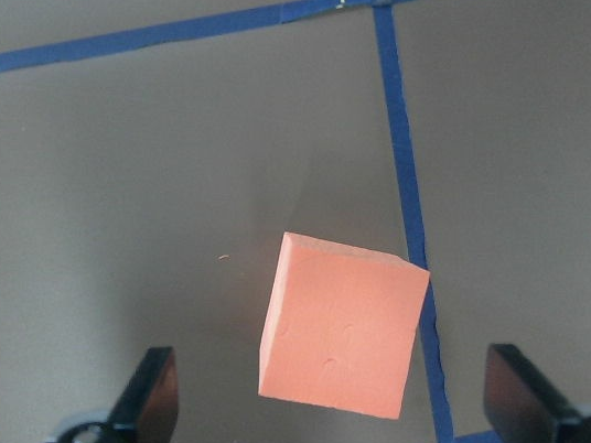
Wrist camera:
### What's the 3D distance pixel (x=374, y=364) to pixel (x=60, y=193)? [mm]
Approximately 173 mm.

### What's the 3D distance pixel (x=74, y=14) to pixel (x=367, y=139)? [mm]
Approximately 156 mm.

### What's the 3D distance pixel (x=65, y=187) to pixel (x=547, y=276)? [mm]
Approximately 254 mm.

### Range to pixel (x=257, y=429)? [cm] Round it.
Estimated at 27 cm.

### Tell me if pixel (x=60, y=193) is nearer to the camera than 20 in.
yes

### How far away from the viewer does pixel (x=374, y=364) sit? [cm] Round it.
Pixel (x=374, y=364) sits about 21 cm away.

